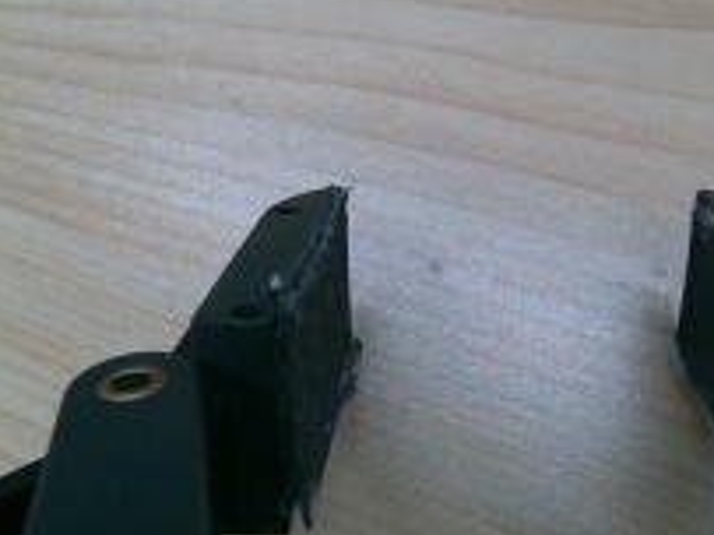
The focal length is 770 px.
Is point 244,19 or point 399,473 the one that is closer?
point 399,473

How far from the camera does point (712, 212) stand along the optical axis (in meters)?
0.083

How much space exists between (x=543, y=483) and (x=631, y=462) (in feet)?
0.040

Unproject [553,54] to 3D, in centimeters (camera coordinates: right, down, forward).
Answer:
(3.6, -3.8, 13.3)

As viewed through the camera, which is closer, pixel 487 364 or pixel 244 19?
pixel 487 364

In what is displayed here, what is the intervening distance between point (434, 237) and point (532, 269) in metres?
0.016

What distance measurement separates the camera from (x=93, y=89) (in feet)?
0.456

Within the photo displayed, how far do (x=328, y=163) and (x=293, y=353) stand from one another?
61mm

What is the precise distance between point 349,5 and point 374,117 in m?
0.027

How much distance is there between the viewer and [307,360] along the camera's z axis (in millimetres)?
76

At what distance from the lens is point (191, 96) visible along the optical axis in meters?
0.136

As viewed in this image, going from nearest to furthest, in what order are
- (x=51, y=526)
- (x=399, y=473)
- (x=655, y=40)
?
1. (x=51, y=526)
2. (x=399, y=473)
3. (x=655, y=40)

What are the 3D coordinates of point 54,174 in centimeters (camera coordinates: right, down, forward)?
(-4.9, -1.5, 13.1)

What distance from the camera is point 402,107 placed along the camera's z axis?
131mm

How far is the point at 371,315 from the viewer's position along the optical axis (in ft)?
0.375

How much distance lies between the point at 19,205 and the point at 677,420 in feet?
0.347

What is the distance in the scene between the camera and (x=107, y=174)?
130 millimetres

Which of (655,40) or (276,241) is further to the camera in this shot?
(655,40)

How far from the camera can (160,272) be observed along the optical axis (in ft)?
0.397

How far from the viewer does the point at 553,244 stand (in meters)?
0.116

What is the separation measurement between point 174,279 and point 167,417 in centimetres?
5.9

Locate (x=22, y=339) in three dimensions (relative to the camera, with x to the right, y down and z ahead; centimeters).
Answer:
(-4.8, 1.0, 11.9)

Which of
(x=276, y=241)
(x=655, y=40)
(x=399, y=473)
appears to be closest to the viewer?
(x=276, y=241)
